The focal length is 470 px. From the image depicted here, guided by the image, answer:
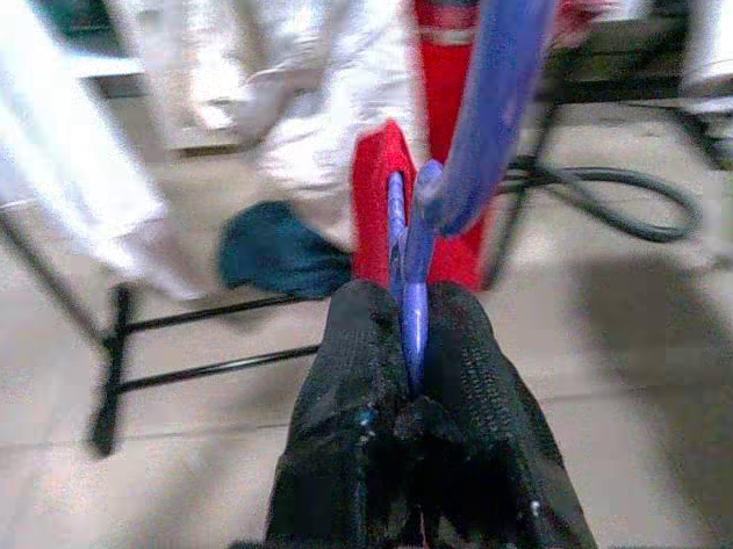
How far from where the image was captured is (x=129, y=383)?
88.3cm

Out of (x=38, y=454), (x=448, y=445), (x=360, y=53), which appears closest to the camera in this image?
(x=448, y=445)

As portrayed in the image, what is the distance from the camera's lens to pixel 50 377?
0.908 m

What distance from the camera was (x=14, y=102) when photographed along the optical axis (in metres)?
0.476

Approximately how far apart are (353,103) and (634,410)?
764mm

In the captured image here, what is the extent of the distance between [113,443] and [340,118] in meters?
0.696

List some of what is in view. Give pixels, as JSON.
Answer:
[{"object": "purple hanger", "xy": [467, 145]}, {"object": "dark blue cloth", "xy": [277, 251]}]

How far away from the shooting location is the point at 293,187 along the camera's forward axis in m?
0.595

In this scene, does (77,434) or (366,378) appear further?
(77,434)

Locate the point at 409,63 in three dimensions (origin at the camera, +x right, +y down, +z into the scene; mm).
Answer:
(47, -232, 508)

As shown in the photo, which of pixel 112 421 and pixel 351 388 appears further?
pixel 112 421

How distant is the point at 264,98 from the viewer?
1.716 feet

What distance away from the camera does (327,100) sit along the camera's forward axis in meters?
0.511

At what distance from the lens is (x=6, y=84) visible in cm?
45.9

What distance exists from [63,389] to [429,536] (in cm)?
103.1

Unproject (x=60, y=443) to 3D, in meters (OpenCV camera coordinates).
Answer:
(-0.539, 0.299, 0.826)

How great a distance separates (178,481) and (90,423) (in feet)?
0.701

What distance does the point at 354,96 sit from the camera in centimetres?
50.7
